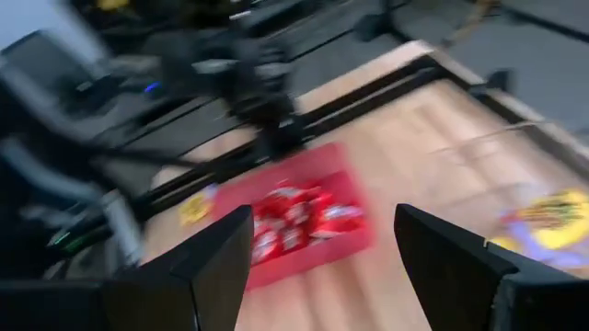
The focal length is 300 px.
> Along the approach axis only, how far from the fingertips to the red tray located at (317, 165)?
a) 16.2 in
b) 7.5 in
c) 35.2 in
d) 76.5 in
a)
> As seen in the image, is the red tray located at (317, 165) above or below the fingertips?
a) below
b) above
b)
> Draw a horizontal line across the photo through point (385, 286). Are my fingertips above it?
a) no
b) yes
b)
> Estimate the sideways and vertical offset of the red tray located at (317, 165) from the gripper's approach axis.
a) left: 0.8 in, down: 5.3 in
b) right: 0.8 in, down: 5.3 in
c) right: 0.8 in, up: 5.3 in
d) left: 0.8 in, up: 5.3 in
b)
